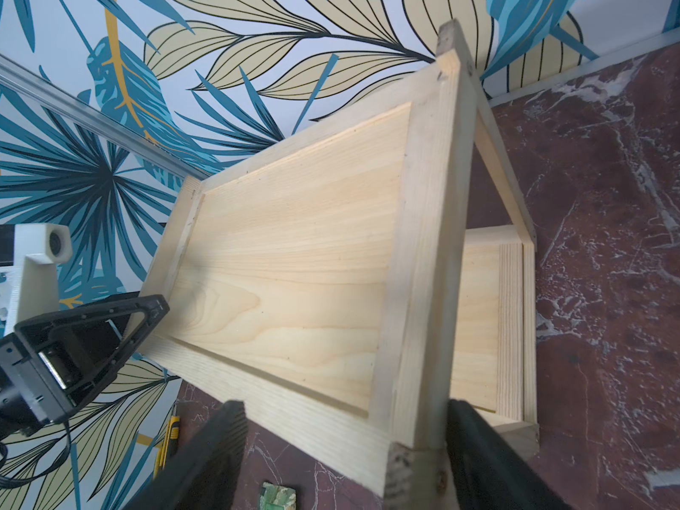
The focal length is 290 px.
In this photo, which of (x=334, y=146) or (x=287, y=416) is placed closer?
(x=287, y=416)

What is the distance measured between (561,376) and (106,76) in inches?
30.09

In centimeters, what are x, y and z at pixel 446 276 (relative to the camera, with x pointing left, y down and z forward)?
(-3.9, 0.7, 10.4)

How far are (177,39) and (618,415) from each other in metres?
0.63

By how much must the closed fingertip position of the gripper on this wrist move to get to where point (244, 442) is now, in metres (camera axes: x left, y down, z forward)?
(0.034, 0.010, 0.002)

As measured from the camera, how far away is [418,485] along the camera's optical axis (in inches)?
3.29

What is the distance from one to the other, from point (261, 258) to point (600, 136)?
13.46 inches

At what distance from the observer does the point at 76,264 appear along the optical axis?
0.58m

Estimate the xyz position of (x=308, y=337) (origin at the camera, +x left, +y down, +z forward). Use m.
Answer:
(0.017, 0.041, 0.153)

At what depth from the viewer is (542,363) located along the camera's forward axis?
0.25 m

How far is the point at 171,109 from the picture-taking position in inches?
21.72

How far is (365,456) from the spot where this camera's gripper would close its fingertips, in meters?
0.02

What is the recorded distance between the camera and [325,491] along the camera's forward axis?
1.141 feet

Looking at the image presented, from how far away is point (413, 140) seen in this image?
0.14 m

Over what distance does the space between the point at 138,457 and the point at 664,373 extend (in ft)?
2.89

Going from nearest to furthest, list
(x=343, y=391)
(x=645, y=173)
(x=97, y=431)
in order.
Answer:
(x=343, y=391) < (x=645, y=173) < (x=97, y=431)

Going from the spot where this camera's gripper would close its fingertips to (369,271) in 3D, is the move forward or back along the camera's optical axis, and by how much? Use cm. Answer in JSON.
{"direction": "forward", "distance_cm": 4.3}

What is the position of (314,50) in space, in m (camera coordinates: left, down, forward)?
(0.035, -0.260, 0.387)

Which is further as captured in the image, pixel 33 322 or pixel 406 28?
pixel 406 28

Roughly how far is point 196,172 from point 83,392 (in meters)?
0.64

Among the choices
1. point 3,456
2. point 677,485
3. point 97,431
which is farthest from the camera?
point 97,431

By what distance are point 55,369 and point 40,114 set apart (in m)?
0.63

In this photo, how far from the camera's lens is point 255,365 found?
175 mm

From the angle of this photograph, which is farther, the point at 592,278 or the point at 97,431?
the point at 97,431

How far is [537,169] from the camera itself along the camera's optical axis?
0.31 meters

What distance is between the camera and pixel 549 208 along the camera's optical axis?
0.946ft

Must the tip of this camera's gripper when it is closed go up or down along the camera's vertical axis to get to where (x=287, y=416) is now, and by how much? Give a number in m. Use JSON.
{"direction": "down", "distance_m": 0.023}
